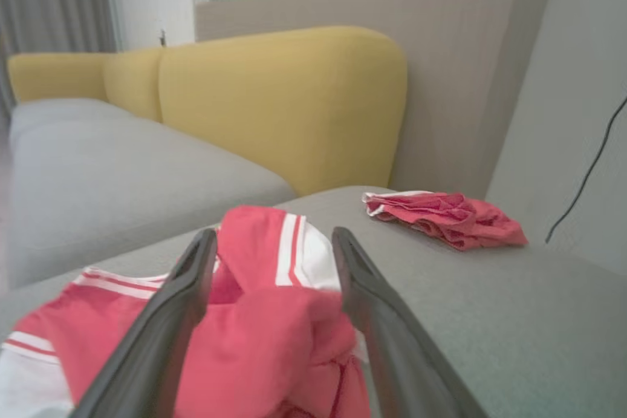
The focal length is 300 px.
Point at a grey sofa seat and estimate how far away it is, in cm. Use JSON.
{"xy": [545, 340], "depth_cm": 24.7}
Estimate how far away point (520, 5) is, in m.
0.60
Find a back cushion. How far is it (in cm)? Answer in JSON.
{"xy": [131, 68], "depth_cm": 164.4}
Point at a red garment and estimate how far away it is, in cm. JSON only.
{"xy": [456, 219], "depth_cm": 35.0}
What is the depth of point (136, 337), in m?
0.06
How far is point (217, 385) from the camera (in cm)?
12.9
